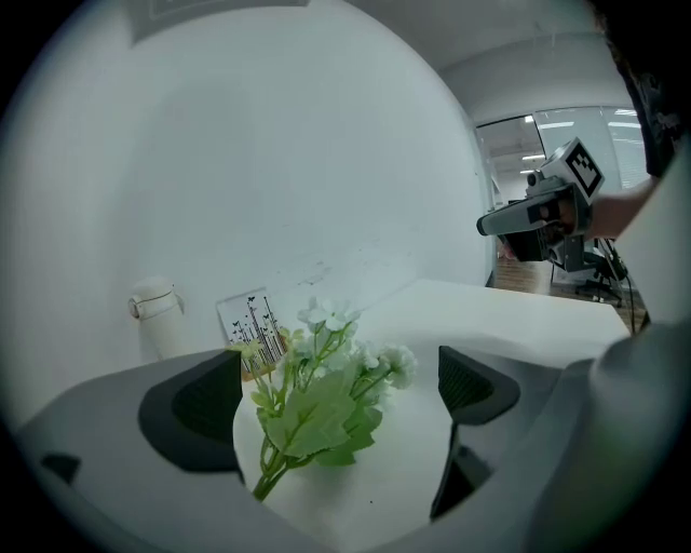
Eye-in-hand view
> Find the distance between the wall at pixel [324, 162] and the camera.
approximately 0.321 m
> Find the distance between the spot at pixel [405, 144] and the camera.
approximately 0.489 m
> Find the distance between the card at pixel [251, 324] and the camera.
approximately 0.260 m
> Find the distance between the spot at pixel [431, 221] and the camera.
approximately 0.612 m
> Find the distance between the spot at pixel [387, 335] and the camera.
approximately 0.327 m
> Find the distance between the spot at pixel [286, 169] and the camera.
approximately 0.278 m
